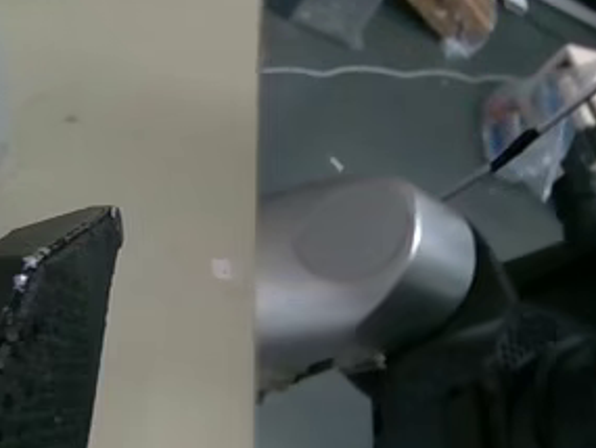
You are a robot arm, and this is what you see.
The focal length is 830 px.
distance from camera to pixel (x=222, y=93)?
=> Roughly 205 mm
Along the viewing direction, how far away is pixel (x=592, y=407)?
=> Roughly 287 mm
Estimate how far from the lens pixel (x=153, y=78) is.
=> Roughly 195 mm
